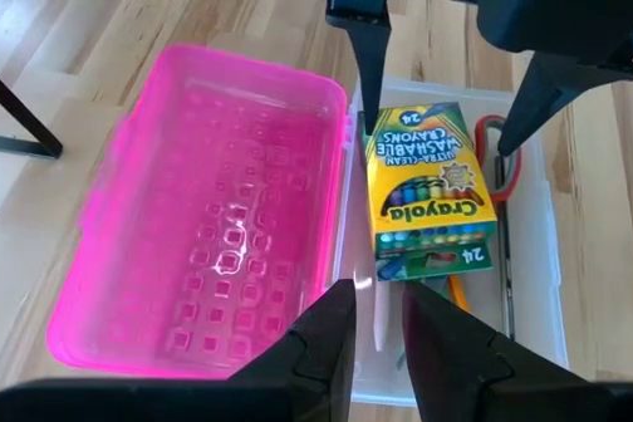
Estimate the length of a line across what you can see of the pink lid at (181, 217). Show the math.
True span ≈ 17.6 cm
Edges: (88, 194), (331, 255)
Span in the image = √((331 - 88)² + (255 - 194)²) = 251 px
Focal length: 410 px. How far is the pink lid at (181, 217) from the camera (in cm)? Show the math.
Depth = focal length × true span / span in the image = 410 × 17.6 / 251 = 28.7 cm
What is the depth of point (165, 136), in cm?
30.2
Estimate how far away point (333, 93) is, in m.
0.32
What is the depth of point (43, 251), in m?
0.26
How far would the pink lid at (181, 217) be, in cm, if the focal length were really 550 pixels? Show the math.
Depth = focal length × true span / span in the image = 550 × 17.6 / 251 = 38.6 cm
